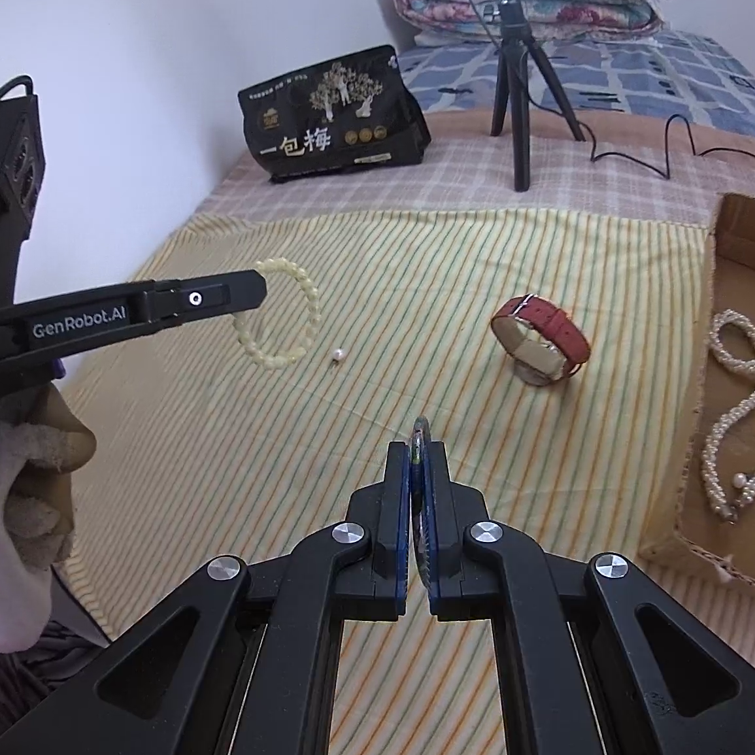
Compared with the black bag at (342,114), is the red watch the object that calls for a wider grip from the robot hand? no
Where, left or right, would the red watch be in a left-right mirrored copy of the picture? left
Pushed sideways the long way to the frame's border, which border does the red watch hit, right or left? left
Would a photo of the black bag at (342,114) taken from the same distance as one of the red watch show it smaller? no
